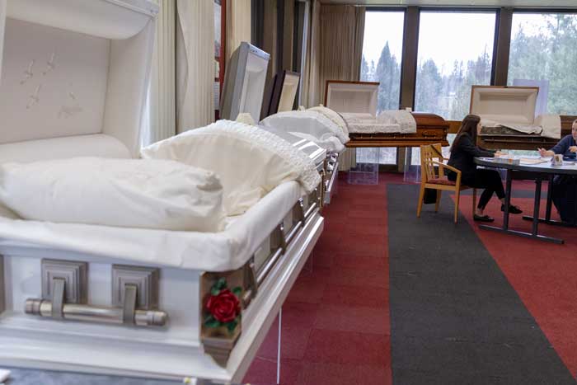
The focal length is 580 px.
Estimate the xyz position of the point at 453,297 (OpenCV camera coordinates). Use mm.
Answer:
(1118, 708, 3895)

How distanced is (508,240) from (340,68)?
17.2 ft

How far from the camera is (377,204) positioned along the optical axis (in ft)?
24.2

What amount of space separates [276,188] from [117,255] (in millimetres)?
788

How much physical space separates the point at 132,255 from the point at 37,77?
34.9 inches

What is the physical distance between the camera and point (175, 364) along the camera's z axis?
3.82ft

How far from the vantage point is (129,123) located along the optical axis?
7.29 ft

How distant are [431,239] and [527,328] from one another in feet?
7.41

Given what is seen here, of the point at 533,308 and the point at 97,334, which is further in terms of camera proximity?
the point at 533,308

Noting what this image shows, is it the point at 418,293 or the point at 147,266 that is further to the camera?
the point at 418,293

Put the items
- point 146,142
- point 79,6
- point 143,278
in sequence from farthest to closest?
point 146,142
point 79,6
point 143,278

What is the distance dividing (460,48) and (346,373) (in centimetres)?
886

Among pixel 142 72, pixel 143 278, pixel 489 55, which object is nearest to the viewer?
pixel 143 278

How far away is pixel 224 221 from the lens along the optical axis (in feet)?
4.80

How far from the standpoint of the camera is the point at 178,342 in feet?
3.78

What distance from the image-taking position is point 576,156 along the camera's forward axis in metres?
6.35

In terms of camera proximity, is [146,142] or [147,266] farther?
[146,142]

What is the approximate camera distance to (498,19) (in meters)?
10.1

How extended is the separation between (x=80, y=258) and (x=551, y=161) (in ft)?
18.5

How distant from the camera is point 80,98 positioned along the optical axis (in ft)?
6.60

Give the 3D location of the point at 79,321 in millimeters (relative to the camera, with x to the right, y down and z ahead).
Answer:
(-434, 269, 1195)

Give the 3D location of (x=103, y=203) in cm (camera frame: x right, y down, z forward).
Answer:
(-38, 2, 119)

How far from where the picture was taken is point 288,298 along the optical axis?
3756mm
